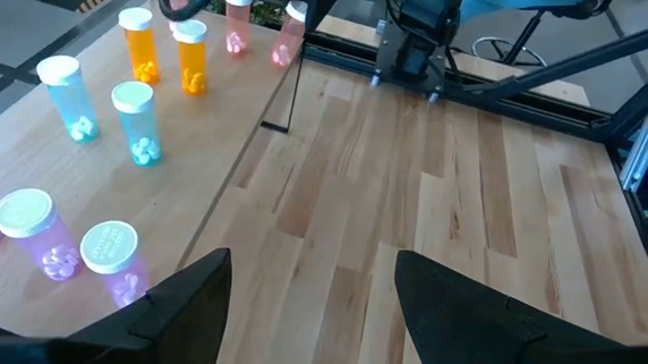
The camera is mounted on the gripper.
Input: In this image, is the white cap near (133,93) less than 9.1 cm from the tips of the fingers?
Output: No.
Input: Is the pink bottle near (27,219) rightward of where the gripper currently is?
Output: No.
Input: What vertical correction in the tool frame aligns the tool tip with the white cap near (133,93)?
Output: Up by 4.1 cm.
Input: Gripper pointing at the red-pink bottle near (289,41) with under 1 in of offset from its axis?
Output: No.
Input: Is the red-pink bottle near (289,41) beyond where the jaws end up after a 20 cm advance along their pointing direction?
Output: Yes.
